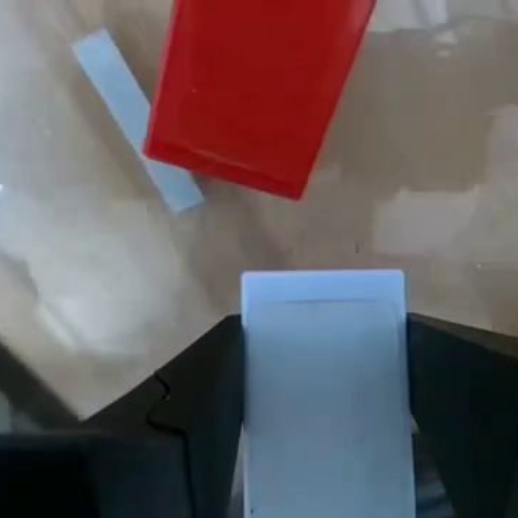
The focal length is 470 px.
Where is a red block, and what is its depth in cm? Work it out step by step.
Position in the image: (253, 88)
Edges: (164, 53), (339, 101)
Size in the image = √((339 - 164)² + (101 - 53)²) = 181 px
Actual size ≈ 3.5 cm
Depth = focal length · actual size / size in the image = 470 · 3.5 / 181 = 9.1 cm
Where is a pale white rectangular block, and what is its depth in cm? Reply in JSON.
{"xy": [325, 377], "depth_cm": 9.6}
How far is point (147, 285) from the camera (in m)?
0.13
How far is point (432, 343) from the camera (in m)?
0.09
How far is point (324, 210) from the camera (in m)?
0.12
